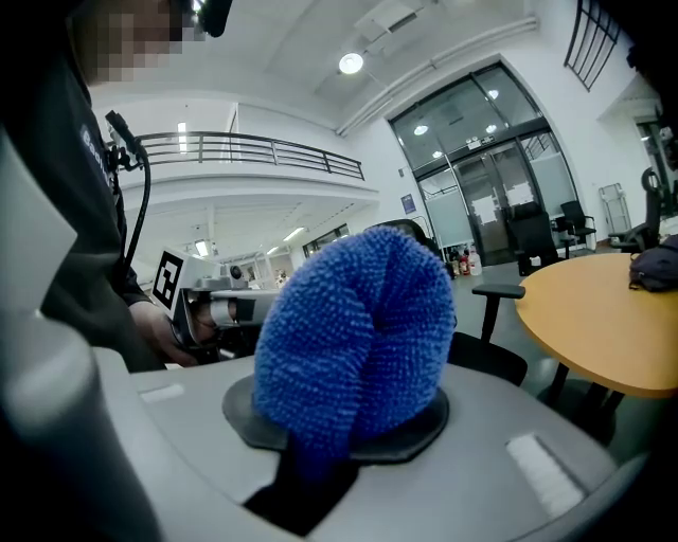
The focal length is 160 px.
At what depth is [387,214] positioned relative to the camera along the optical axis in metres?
4.019

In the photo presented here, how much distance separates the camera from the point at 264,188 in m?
2.109

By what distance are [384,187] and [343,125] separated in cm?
217.3

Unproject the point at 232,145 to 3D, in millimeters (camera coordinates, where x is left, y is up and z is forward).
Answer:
(1759, 1982, 1965)

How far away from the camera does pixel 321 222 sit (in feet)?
17.913

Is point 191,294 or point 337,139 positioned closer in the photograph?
point 191,294

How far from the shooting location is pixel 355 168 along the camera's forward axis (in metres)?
4.057

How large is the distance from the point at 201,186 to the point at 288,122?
2.705m

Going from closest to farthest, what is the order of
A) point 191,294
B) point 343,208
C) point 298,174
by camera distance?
1. point 191,294
2. point 298,174
3. point 343,208

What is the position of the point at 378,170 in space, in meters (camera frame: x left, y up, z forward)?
(-1.047, 2.553, 3.868)

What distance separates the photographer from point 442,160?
9.532 feet

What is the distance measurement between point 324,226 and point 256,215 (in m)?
2.685

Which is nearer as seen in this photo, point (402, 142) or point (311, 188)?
point (311, 188)

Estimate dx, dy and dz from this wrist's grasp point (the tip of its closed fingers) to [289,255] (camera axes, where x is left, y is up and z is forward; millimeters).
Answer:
(1700, 408, 5223)

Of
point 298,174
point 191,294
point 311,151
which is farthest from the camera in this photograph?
point 311,151

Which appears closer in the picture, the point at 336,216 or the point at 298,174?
the point at 298,174

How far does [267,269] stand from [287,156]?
7.450ft

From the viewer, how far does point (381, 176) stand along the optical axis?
3845 mm

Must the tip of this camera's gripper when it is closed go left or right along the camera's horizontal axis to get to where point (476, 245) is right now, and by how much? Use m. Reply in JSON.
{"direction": "right", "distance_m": 3.010}

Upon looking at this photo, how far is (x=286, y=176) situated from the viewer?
2.295m

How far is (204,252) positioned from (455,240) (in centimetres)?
584.6

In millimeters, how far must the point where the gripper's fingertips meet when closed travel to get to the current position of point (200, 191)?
2419

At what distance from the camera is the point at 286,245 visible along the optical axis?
5.122 metres

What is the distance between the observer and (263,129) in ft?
7.903

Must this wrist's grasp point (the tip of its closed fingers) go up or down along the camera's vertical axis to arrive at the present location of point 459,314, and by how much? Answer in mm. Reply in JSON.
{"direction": "down", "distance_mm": 570}

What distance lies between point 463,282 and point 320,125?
16.903 ft

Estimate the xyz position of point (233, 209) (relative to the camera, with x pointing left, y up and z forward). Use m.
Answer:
(1.989, 1.070, 2.595)
